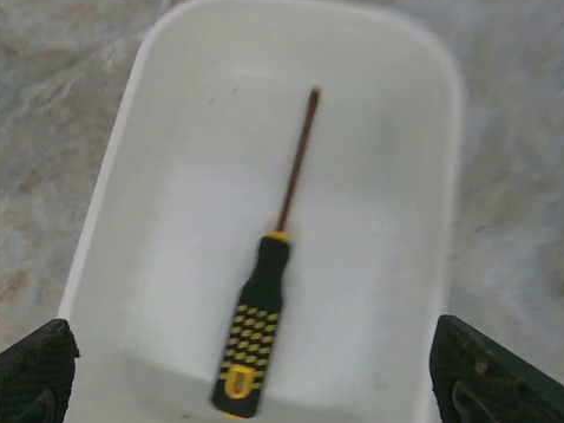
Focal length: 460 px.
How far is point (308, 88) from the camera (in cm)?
29.3
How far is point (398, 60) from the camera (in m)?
0.247
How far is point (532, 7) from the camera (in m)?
0.302
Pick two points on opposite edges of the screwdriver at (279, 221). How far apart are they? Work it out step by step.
Actual span ~ 19.0 cm
Edge pixels: (231, 416), (313, 89)
Apparent span = sqrt((313 - 231)**2 + (416 - 89)**2) = 337 px
